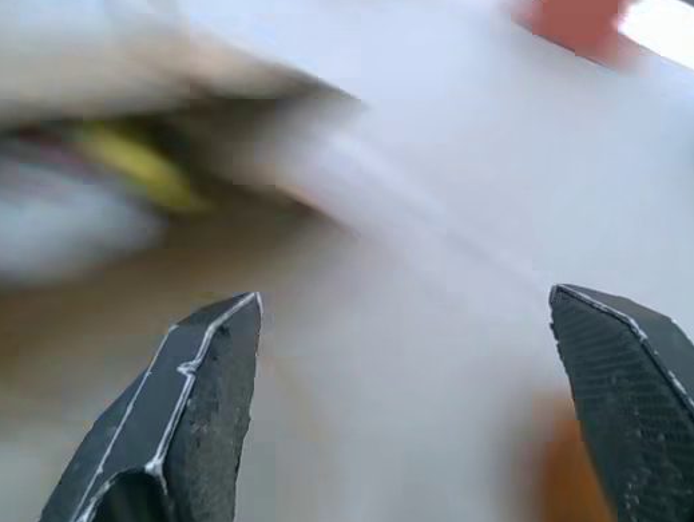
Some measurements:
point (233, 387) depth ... 8 cm.
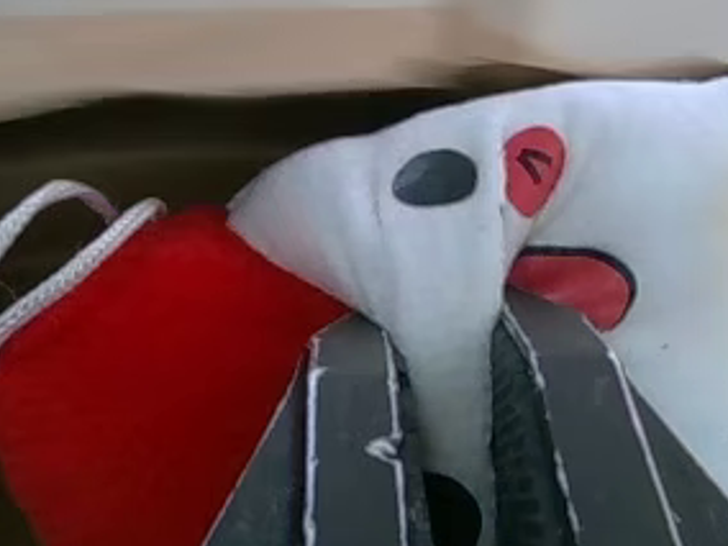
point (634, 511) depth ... 7 cm.
